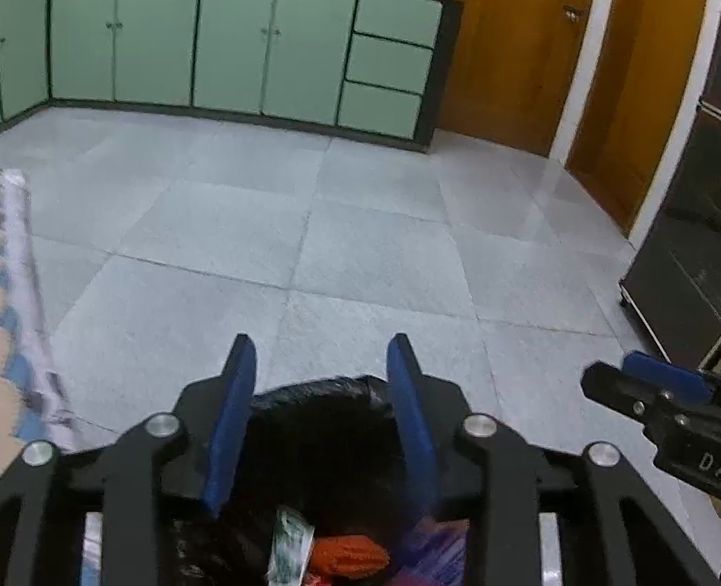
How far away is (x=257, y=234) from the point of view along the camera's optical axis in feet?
3.89

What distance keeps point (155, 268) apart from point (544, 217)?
1515mm

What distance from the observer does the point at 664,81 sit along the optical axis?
1564 mm

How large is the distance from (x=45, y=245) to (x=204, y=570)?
103.1 centimetres

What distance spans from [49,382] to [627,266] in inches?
73.15

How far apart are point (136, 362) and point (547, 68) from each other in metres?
2.63

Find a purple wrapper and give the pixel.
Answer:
(432, 559)

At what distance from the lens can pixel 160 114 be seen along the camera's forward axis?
6.064 ft

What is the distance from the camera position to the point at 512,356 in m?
1.00

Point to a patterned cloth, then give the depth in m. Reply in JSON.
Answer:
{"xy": [23, 288], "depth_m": 0.187}

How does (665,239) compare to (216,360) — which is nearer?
(216,360)

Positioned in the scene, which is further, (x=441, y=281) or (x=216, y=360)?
(x=441, y=281)

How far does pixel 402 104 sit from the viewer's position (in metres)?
1.84

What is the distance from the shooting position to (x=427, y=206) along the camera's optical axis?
154.0 centimetres

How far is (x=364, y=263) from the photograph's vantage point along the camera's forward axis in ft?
3.89

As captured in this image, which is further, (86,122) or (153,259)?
(86,122)

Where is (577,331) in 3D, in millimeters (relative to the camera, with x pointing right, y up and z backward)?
(633, -126, -1126)

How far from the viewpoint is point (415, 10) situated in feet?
5.09

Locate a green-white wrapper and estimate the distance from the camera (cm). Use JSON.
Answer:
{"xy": [287, 559], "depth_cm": 42.7}

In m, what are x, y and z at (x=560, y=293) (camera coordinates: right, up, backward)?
(0.647, -0.014, -1.269)
